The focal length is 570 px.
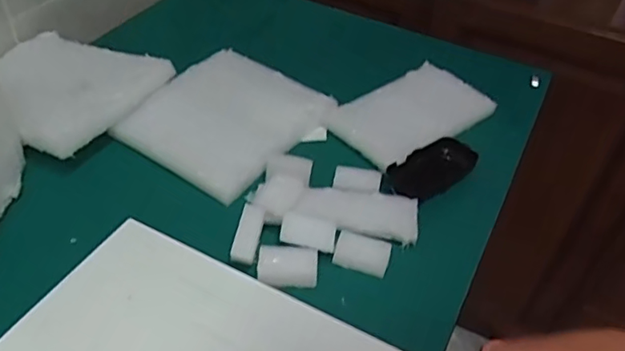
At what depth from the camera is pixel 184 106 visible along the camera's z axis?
0.707 m

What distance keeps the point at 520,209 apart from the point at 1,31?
88.8cm

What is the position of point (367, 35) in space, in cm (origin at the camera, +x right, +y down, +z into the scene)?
(9.0, -22.9, 93.3)

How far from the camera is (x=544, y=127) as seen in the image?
923 mm

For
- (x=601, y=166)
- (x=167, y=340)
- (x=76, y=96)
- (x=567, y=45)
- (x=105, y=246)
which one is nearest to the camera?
(x=167, y=340)

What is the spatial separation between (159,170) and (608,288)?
0.894 m

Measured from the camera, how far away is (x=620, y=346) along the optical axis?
38.7cm

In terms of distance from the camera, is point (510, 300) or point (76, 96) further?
point (510, 300)

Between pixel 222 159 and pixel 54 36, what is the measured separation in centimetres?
32.1

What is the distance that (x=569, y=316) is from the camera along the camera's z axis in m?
1.169

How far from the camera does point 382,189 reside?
23.29 inches

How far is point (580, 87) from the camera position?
855 millimetres

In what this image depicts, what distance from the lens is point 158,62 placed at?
718 mm

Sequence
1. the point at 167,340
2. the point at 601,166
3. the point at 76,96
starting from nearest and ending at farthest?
1. the point at 167,340
2. the point at 76,96
3. the point at 601,166

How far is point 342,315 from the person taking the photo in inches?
19.67

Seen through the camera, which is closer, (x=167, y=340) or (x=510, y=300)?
(x=167, y=340)

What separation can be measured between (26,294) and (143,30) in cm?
54.9

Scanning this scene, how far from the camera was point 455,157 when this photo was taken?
2.130 feet

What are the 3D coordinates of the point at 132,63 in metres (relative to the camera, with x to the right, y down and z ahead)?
(-0.228, -0.142, 0.721)

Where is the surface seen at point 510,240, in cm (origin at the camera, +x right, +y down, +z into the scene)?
(38.5, 12.7, 110.4)

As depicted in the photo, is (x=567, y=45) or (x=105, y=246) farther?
(x=567, y=45)

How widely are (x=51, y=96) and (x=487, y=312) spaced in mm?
986

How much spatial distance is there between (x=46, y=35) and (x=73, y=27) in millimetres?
75
